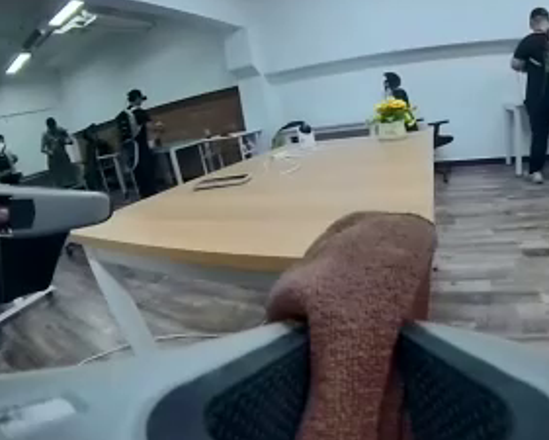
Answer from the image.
The range from the camera to point <489, 36> is 2.14 m.
Point <290, 358> appears at a camera distance of 0.09 m.
Between point <102, 327> and point <231, 116>, the one that lies farther from the camera is point <231, 116>.
Depth comparison of point <442, 59> and point <544, 304>: the farther is point <442, 59>.
